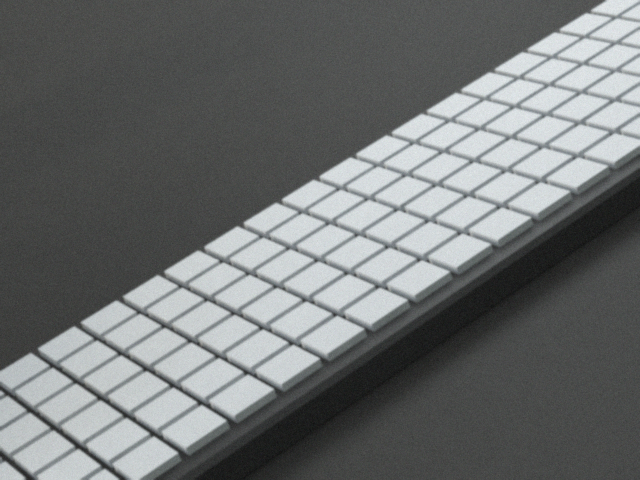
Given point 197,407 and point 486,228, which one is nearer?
point 197,407

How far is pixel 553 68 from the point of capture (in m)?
0.684

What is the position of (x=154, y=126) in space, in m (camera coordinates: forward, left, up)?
(0.813, 0.081, 0.055)

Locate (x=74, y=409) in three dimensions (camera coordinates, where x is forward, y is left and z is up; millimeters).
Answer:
(565, 83, -57)

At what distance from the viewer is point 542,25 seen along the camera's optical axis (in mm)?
772

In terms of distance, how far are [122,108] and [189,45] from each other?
7.0 centimetres

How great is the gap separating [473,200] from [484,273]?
0.048m

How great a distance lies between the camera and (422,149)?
656mm

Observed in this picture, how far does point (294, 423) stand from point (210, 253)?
0.125 metres

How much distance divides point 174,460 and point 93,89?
401 mm

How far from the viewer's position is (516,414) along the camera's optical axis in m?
0.513

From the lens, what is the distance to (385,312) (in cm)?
55.6

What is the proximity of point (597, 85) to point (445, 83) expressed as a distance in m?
0.106

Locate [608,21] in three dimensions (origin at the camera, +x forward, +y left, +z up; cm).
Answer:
(71.0, -12.3, 9.3)

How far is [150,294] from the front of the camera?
2.038ft

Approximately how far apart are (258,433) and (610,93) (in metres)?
0.215

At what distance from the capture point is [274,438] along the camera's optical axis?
0.529 m

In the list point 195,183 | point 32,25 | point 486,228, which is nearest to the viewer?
point 486,228

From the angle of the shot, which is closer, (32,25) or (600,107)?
(600,107)

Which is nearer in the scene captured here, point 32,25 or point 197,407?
point 197,407

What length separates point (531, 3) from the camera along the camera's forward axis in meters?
0.799

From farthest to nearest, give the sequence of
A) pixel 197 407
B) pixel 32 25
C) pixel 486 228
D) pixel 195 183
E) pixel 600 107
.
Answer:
pixel 32 25 > pixel 195 183 > pixel 600 107 > pixel 486 228 > pixel 197 407

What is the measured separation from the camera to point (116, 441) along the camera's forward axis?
1.767 feet
